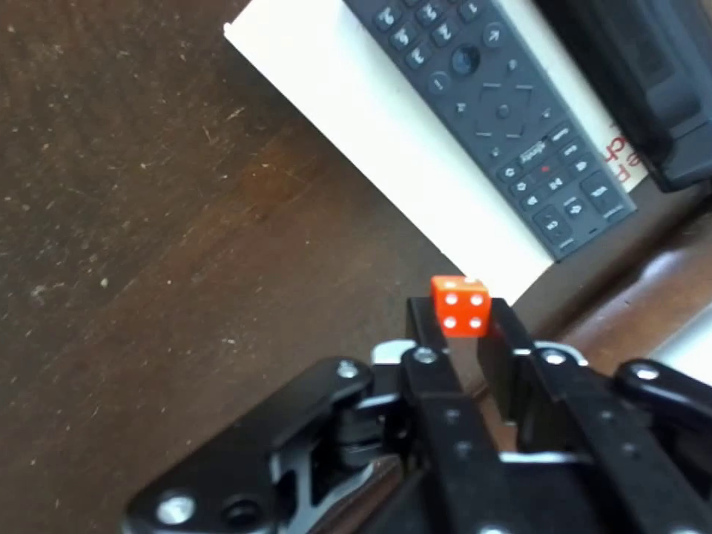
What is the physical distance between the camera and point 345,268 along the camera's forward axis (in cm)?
27.3

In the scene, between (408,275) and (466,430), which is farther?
(408,275)

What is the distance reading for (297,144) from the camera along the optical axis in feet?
0.821

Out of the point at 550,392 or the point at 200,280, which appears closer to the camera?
the point at 550,392

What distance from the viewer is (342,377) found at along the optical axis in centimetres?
11.6

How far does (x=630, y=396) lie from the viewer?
0.116 meters

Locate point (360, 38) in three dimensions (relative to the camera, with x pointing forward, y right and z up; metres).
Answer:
(0.236, 0.002, 0.099)

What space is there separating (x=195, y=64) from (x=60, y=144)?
0.069 m

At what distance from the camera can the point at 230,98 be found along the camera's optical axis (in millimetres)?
240

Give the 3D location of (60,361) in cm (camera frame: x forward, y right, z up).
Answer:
(27.0, -14.6, -4.7)

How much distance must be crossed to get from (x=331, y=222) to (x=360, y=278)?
0.033 m

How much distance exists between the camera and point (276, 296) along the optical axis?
0.897 feet

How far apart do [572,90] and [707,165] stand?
0.222 feet

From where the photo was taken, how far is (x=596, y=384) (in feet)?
0.385

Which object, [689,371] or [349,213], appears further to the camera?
[689,371]

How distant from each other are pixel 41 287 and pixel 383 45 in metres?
0.191

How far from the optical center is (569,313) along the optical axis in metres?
0.298

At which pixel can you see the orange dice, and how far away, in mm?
[463,311], 159 mm

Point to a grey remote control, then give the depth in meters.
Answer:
(508, 111), 0.228 meters
